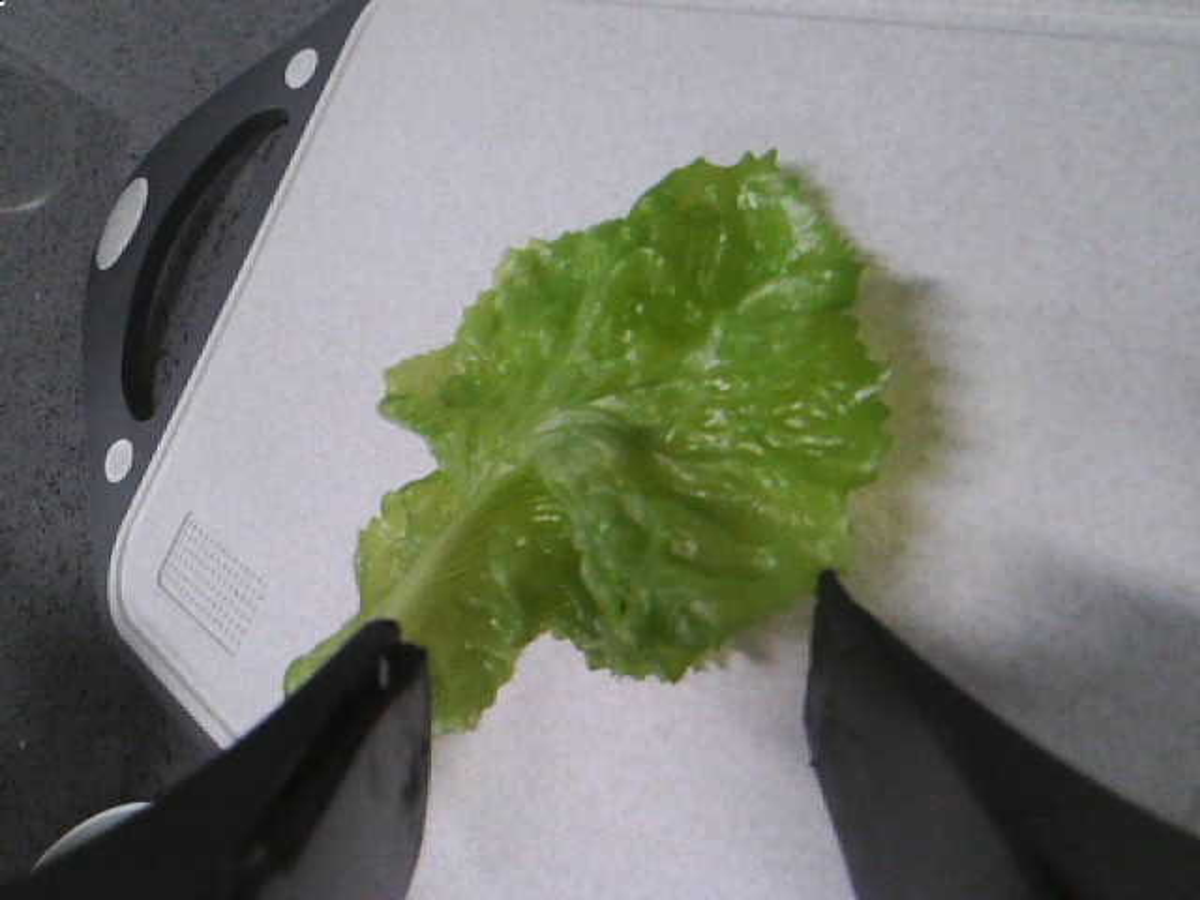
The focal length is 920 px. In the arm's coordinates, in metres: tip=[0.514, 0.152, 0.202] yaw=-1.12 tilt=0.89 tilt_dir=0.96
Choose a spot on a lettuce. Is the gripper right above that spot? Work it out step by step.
Lettuce: pixel (651, 413)
Where the gripper would land: (808, 716)
Error right in the image ≈ -0.016 m
Error up in the image ≈ 0.056 m
Image right, in the arm's axes = (cos(yaw), sin(yaw)) = (cos(-1.12), sin(-1.12)) = (0.436, -0.900)
Image up, in the arm's axes = (-sin(yaw), cos(yaw)) = (0.900, 0.436)
Move = error right * image right + error up * image up = -0.016 * (0.436, -0.900) + 0.056 * (0.900, 0.436) = (0.043, 0.039) m
New position = tip + move = (0.514, 0.152) + (0.043, 0.039) = (0.557, 0.191) m
Length of the move = sqrt(0.043^2 + 0.039^2) = 0.058 m
Lined up (within 0.02 m)? 0.058 >= 0.02, so no
